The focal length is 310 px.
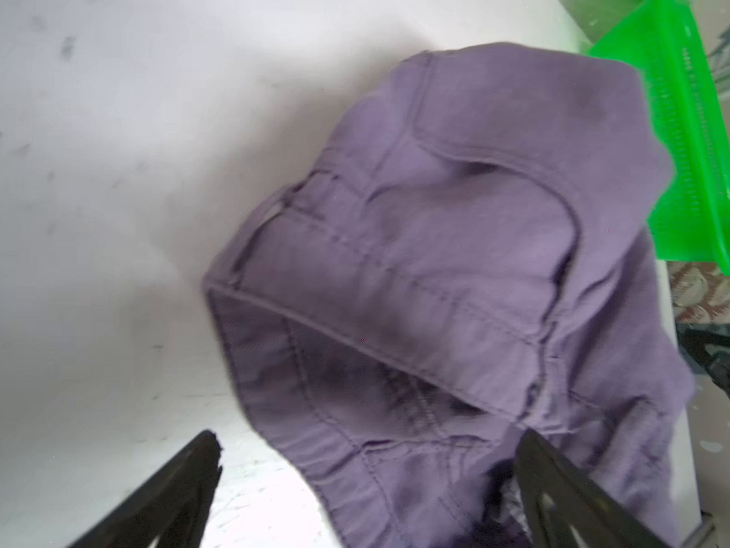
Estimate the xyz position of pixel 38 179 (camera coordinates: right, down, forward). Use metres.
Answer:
(-0.123, -0.033, 0.115)

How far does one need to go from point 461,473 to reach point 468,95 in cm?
18.5

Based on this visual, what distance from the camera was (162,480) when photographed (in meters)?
0.07

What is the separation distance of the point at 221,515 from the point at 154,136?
0.16 meters

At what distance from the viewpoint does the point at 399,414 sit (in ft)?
0.46

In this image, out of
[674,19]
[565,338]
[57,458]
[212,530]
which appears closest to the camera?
[57,458]

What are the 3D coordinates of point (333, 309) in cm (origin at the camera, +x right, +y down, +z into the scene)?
(-1.1, 1.2, 11.3)

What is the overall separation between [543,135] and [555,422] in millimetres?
128

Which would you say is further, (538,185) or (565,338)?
(565,338)

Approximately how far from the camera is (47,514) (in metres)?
0.11

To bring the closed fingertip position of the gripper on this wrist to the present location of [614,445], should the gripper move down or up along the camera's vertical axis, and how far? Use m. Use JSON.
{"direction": "down", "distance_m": 0.030}

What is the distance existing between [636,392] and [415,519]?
0.14 m

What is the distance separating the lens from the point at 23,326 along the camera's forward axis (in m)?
0.11

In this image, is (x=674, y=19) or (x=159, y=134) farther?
(x=674, y=19)

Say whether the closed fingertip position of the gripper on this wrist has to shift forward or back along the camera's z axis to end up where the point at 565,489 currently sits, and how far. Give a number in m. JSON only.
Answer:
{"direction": "back", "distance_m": 0.023}

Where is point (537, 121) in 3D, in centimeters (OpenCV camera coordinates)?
(8.1, -6.7, 14.2)

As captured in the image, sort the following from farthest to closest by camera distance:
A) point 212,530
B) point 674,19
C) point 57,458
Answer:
1. point 674,19
2. point 212,530
3. point 57,458

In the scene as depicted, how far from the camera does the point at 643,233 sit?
18.6cm

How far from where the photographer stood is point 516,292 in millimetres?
124

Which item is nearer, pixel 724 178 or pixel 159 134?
pixel 159 134

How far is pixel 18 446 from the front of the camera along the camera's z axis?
0.346 ft

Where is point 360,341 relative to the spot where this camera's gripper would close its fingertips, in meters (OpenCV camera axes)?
(-0.002, -0.025, 0.020)

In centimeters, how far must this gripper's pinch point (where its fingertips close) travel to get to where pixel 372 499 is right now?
10.2

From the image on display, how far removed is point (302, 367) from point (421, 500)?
0.10 metres

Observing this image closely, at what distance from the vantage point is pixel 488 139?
13.9 cm

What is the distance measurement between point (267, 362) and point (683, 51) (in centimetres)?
77.6

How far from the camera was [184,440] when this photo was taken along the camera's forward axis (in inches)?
5.18
